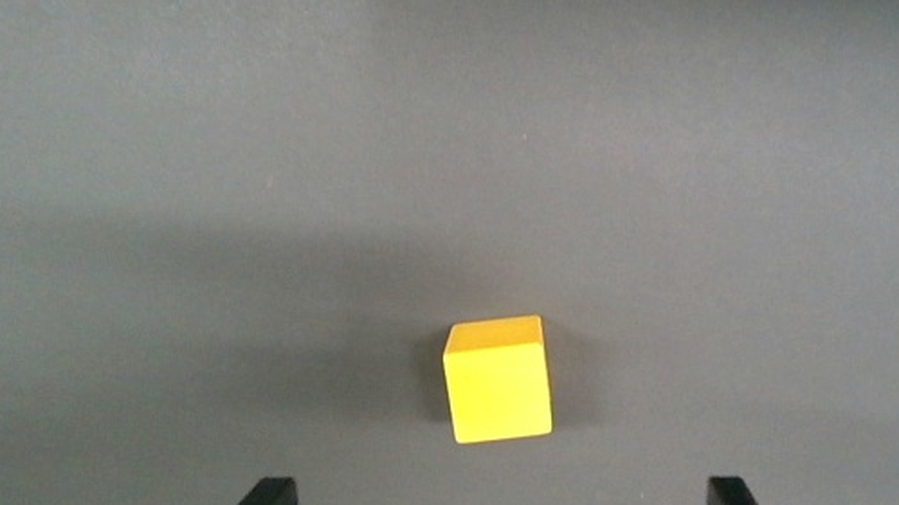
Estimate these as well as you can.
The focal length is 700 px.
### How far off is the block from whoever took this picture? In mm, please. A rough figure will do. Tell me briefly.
That's 350mm.

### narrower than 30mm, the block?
no

